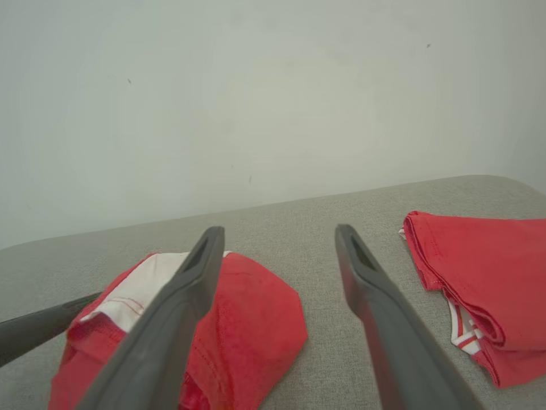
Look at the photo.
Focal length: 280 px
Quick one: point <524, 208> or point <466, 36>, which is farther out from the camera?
Point <466, 36> sits farther back.
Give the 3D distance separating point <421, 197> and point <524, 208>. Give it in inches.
5.0 inches
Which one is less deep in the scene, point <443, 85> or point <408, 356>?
Point <408, 356>, it seems.
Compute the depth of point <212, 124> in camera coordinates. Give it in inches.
I'd say 23.2 inches.
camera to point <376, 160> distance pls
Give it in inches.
22.9 inches from the camera.
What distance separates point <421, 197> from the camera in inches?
15.8 inches from the camera.
